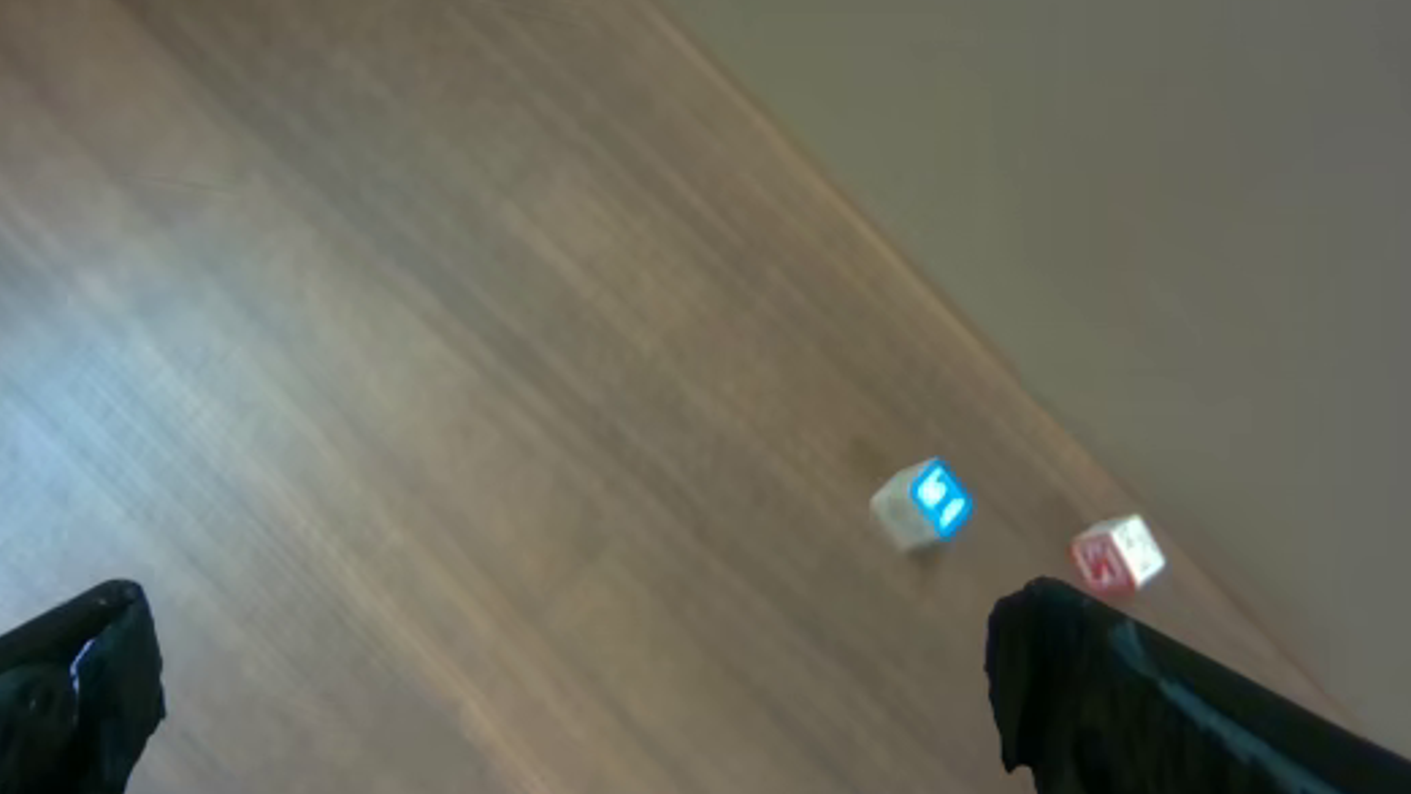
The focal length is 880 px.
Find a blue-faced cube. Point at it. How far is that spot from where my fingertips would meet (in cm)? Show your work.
Where the fingertips would meet: at (583, 628), depth ≈ 9.5 cm
Blue-faced cube: at (922, 505), depth ≈ 43.7 cm
Ahead = object depth − fingertip depth = 43.7 − 9.5 = 34.2 cm
Right of the fingertips ≈ 16.5 cm
Down from the fingertips ≈ 6.0 cm
Distance = √(ahead² + right² + down²) = √(34.2² + 16.5² + 6.0²) = 38.4 cm
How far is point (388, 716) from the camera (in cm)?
32.8
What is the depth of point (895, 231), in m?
0.55
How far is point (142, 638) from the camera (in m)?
0.09
